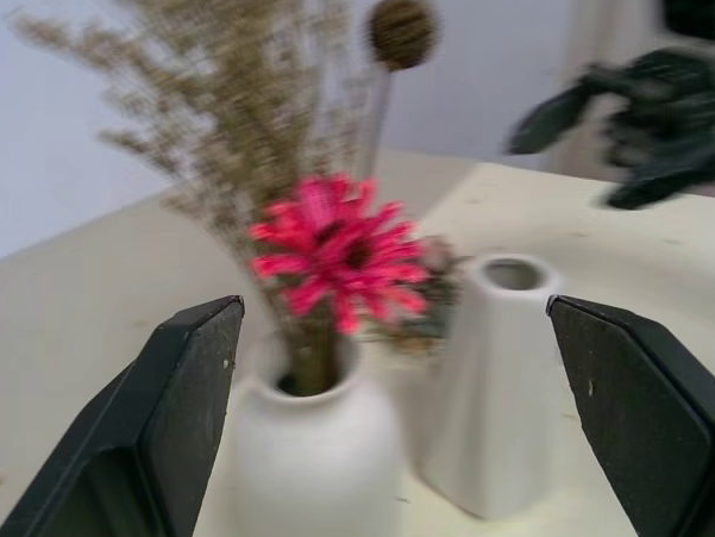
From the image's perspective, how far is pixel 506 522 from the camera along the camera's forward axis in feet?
0.851

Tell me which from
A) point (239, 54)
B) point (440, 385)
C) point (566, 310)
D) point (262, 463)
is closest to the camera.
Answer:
point (566, 310)

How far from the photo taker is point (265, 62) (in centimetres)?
15.2

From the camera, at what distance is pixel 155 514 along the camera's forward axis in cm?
6.3

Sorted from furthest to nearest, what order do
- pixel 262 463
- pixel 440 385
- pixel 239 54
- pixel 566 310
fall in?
pixel 440 385 > pixel 262 463 > pixel 239 54 > pixel 566 310

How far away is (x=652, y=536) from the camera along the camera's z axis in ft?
0.227

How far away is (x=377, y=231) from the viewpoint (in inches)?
6.45

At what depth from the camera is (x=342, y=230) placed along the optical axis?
0.512 ft

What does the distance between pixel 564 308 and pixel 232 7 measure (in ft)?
0.431

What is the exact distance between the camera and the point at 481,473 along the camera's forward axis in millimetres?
243

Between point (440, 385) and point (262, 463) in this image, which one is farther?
point (440, 385)

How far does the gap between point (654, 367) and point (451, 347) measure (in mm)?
167

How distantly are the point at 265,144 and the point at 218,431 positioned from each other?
10.5 centimetres

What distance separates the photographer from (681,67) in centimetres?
25.4

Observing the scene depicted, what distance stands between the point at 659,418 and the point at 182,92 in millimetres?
158

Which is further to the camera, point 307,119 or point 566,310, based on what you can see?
point 307,119

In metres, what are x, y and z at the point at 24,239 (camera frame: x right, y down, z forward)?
(-0.398, -0.034, 0.547)

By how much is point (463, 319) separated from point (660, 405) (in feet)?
0.516

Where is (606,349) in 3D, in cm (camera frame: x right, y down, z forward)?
(4.3, 1.4, 8.1)

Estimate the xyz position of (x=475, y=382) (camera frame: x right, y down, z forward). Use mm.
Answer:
(57, 55, 225)

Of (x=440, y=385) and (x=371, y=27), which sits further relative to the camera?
(x=440, y=385)

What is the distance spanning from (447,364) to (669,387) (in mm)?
176

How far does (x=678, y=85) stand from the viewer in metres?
0.251
